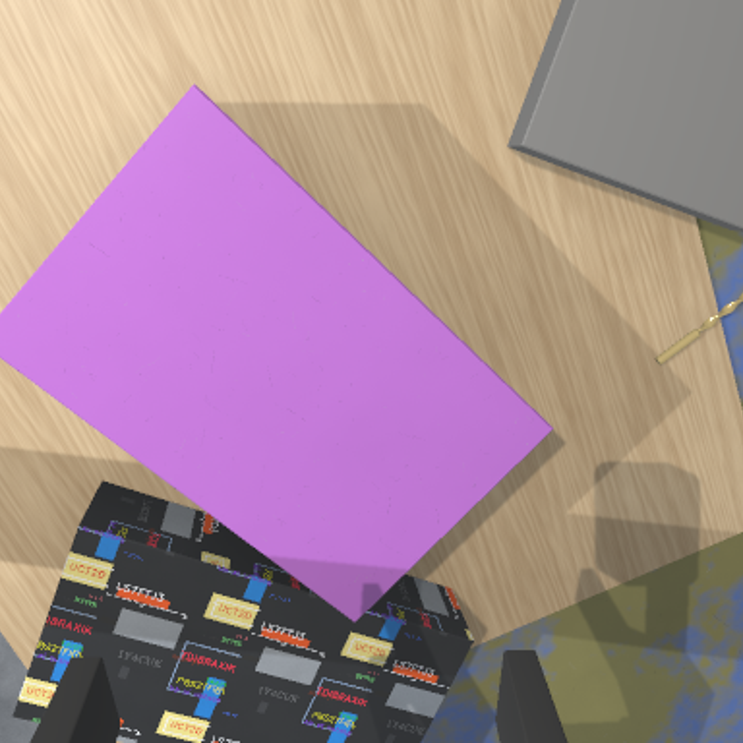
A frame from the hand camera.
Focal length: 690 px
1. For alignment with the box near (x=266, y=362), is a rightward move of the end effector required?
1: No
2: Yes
1
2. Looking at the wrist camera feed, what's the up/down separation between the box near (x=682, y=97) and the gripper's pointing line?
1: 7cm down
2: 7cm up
2
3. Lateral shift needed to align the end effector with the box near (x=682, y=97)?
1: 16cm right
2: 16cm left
1
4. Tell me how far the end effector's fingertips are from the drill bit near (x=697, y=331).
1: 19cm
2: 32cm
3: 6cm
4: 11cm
2
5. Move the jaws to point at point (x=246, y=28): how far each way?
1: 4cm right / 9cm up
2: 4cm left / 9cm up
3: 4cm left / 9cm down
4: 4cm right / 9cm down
2
